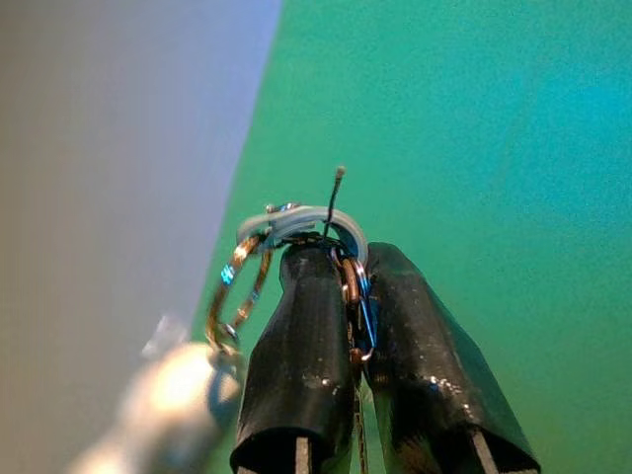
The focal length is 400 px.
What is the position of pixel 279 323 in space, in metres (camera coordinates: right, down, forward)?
(-0.006, 0.015, 0.066)

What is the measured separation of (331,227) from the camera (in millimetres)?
97

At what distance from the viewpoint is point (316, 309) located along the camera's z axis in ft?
0.217

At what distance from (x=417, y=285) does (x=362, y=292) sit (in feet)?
0.038

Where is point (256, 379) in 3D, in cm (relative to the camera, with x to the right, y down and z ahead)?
(-0.9, 2.3, 6.2)

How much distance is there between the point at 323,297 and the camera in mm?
69

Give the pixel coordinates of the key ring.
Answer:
(296, 221)

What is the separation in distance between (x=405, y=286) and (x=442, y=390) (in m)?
0.020

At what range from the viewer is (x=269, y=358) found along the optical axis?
0.205ft

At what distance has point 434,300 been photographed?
7.2 centimetres

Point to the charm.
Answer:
[162, 399]

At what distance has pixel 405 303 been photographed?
0.069 metres

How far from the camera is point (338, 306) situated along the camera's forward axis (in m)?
0.069

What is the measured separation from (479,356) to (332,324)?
0.083ft

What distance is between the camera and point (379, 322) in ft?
0.230
